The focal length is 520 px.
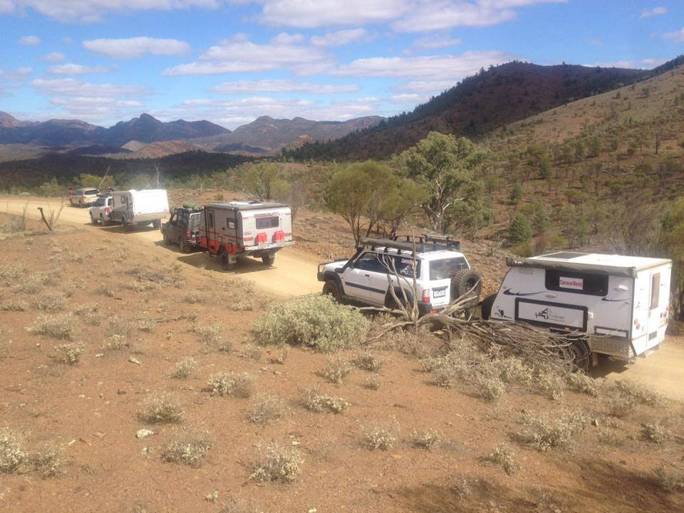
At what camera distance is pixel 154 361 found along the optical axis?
7.68 m

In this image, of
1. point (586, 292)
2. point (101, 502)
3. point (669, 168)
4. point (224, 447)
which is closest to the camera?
point (101, 502)

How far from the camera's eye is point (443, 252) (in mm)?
11492

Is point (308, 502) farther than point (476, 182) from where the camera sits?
No

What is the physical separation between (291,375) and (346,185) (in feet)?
53.2

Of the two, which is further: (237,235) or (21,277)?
(237,235)

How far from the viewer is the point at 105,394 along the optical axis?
20.8 feet

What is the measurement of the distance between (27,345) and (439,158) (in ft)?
96.2

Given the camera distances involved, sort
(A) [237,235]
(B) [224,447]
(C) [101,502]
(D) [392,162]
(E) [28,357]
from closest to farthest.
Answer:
(C) [101,502] → (B) [224,447] → (E) [28,357] → (A) [237,235] → (D) [392,162]

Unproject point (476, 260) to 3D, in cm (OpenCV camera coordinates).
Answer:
(551, 16, 2117)

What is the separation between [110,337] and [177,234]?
45.1 ft

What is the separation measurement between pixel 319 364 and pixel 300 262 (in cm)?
1197

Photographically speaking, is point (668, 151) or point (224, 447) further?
point (668, 151)

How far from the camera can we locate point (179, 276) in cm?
1523

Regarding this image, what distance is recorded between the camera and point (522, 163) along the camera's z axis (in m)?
62.0

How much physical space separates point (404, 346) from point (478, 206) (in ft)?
95.2

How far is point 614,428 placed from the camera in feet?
20.2

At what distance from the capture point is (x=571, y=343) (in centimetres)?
898

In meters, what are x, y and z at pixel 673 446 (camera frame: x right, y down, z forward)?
(3.68, 2.11, 5.75)

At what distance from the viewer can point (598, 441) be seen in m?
5.72

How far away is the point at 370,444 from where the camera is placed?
5246 mm

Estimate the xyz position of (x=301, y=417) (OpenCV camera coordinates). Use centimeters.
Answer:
(-46, 184, 592)

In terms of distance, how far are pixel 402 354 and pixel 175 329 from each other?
4248mm
